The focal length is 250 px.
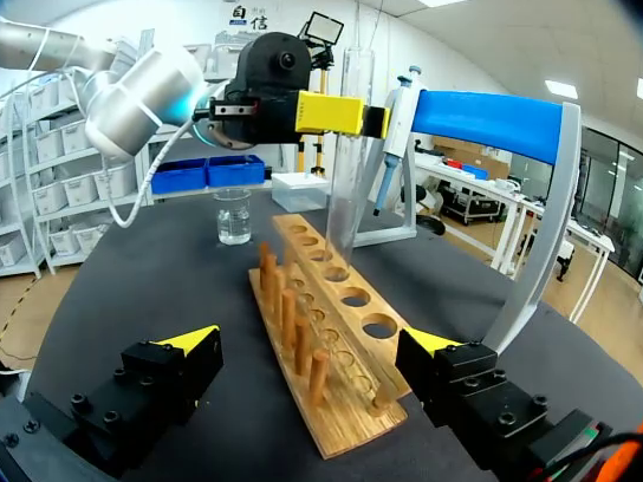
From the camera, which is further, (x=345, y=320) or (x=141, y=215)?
(x=141, y=215)

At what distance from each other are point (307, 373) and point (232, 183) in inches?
66.63

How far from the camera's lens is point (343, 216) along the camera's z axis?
0.539 feet

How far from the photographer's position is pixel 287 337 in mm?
197

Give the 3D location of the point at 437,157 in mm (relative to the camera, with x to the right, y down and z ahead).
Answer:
(1058, -752, 1994)

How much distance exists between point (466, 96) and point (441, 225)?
1.694 m

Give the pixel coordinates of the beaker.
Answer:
(232,216)

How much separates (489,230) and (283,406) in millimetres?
3533

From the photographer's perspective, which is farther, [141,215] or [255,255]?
[141,215]

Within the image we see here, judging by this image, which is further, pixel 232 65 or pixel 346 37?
pixel 346 37

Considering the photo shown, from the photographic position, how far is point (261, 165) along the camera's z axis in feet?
5.570

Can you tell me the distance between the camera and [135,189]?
1549 millimetres

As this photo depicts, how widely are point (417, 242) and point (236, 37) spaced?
93.54 inches

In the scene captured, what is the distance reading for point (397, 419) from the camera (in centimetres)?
14.1

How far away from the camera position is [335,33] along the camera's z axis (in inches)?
52.44

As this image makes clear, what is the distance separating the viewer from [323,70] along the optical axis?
1719mm

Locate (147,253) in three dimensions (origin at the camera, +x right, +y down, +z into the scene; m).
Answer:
(-0.299, 0.021, 0.353)

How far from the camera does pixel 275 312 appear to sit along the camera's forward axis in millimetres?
226

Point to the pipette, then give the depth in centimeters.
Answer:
[396,115], 29.5 centimeters
